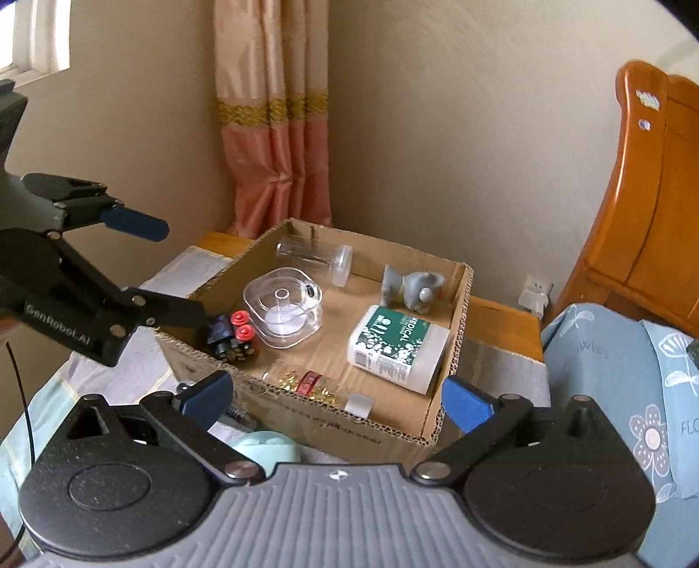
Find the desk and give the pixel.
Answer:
(502, 315)

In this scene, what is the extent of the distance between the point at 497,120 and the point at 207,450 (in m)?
0.879

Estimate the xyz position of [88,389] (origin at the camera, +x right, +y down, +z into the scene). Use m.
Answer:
(-0.285, 0.101, 0.281)

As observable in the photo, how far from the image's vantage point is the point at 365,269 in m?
0.434

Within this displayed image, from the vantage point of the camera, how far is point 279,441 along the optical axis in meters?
0.253

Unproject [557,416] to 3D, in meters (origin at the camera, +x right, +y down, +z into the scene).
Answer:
(0.060, 0.032, 0.070)

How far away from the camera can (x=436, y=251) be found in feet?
3.150

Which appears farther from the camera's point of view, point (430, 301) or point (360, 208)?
point (360, 208)

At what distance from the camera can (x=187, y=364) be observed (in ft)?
0.857

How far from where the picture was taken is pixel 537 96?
56.6 centimetres

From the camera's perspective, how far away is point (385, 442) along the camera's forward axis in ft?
0.693

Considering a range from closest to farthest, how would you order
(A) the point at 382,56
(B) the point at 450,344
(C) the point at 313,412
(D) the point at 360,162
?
(C) the point at 313,412 → (B) the point at 450,344 → (A) the point at 382,56 → (D) the point at 360,162

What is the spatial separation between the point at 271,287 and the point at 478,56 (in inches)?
29.75

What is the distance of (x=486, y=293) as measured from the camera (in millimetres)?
957

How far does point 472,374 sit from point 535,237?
652 mm

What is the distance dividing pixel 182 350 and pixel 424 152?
79.8 cm

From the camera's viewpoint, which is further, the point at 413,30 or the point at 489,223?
the point at 489,223

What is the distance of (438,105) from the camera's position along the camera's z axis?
2.313ft
